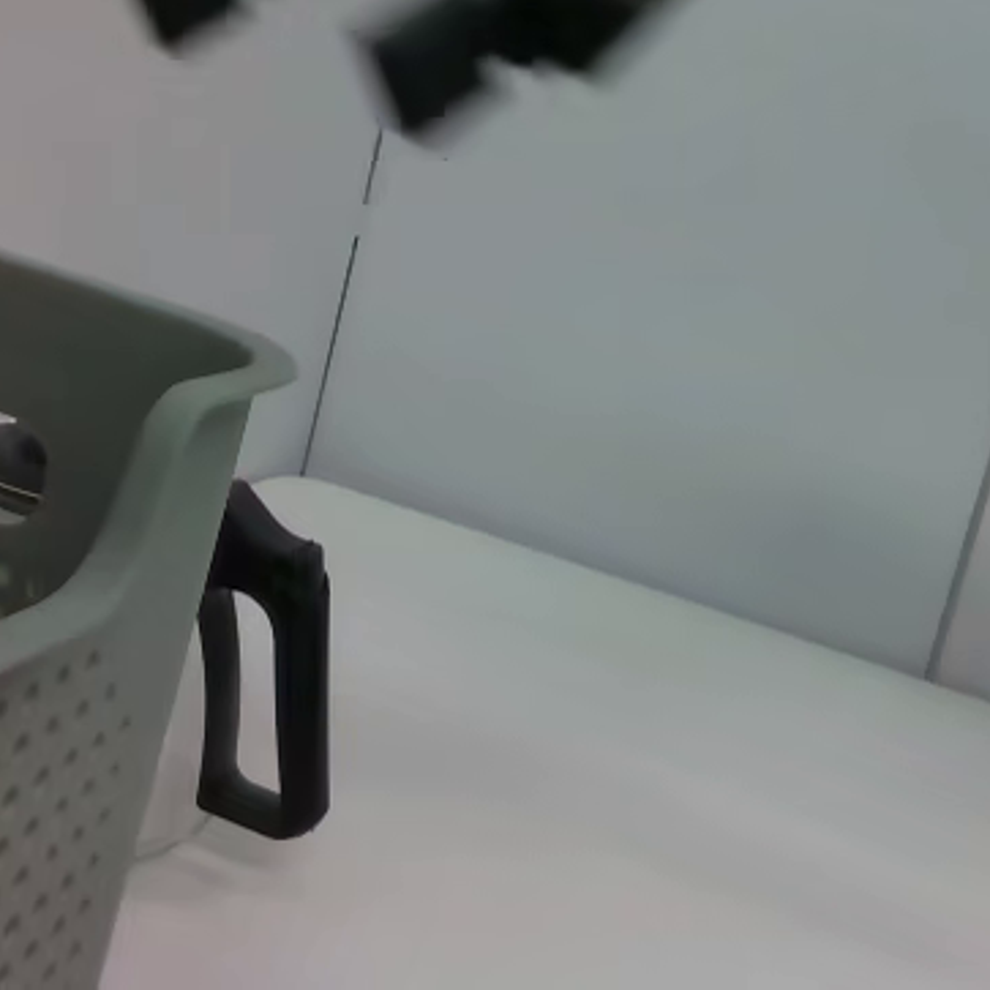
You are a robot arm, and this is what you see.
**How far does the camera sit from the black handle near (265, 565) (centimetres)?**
50.1 centimetres

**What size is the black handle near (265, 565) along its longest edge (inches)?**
4.1 inches

